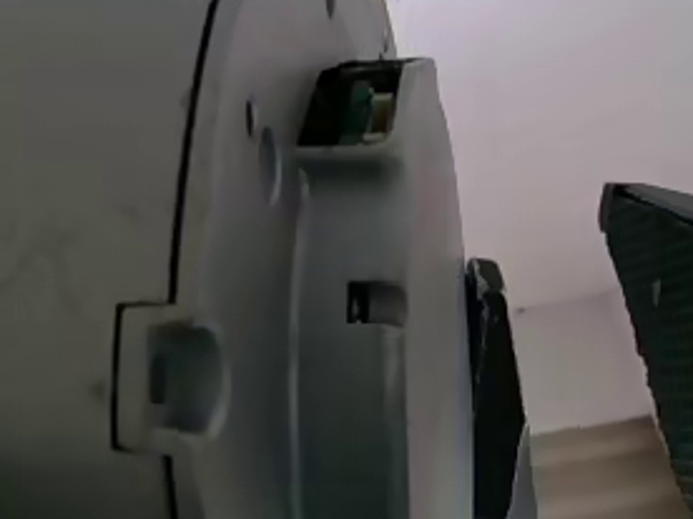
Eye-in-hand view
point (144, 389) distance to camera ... 6.4 cm
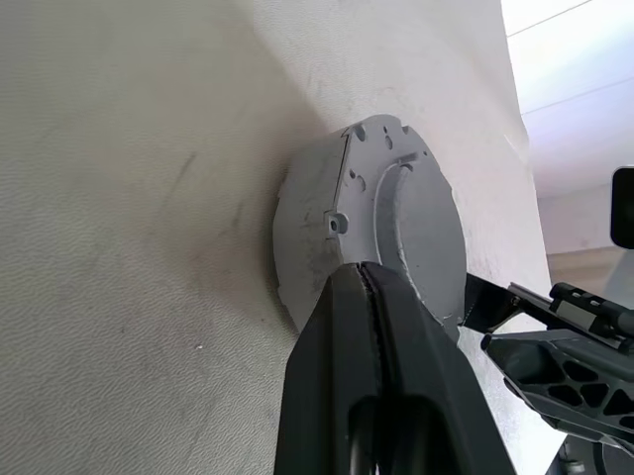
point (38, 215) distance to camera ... 7.9 cm
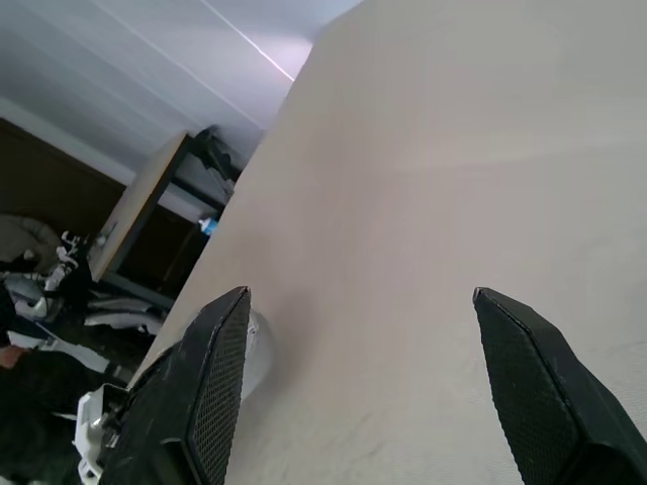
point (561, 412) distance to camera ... 6.6 cm
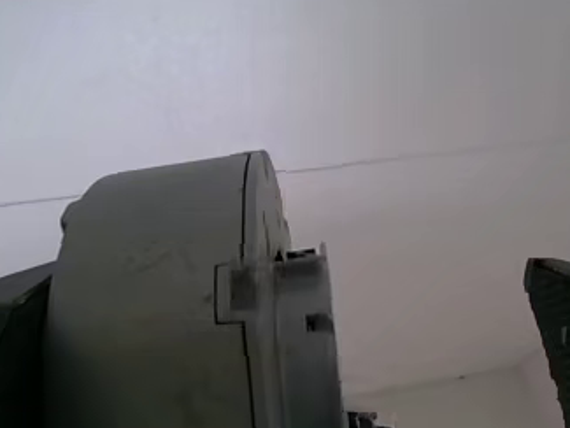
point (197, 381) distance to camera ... 8.0 cm
